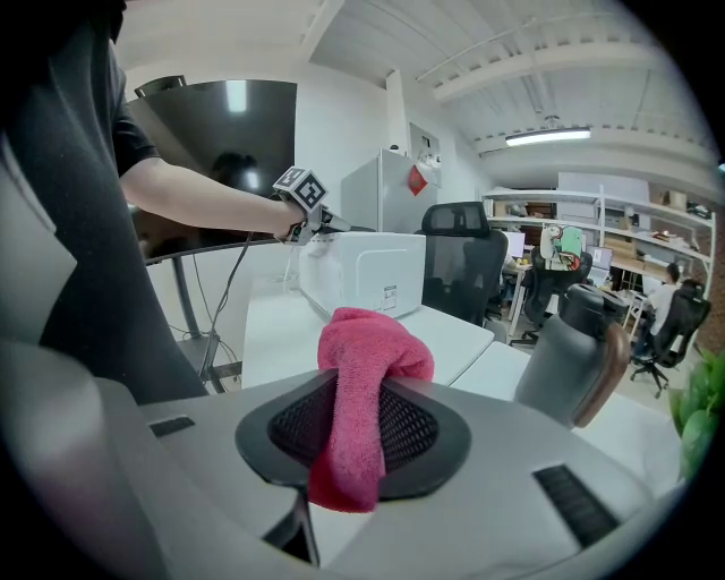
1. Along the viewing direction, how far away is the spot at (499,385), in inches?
About 9.8 inches from the camera.
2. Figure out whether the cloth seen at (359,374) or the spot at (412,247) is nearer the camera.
Should be the cloth seen at (359,374).
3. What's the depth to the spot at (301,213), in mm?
The spot at (301,213) sits about 331 millimetres away.
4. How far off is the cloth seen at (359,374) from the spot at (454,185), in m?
~2.391 metres
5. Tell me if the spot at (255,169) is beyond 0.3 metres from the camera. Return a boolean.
true
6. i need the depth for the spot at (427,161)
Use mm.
Looks like 1425 millimetres.
